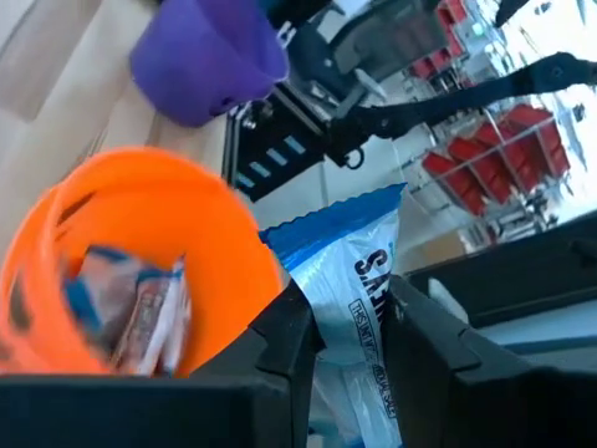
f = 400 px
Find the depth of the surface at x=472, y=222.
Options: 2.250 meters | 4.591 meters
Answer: 4.591 meters
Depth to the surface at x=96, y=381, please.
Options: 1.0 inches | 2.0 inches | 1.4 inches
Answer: 1.4 inches
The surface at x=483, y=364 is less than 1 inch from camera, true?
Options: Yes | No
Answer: No
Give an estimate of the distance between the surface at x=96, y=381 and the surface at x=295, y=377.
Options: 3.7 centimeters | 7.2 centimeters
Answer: 3.7 centimeters
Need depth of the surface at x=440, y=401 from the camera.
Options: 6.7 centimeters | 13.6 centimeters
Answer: 6.7 centimeters
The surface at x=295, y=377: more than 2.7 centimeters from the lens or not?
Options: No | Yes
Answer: Yes
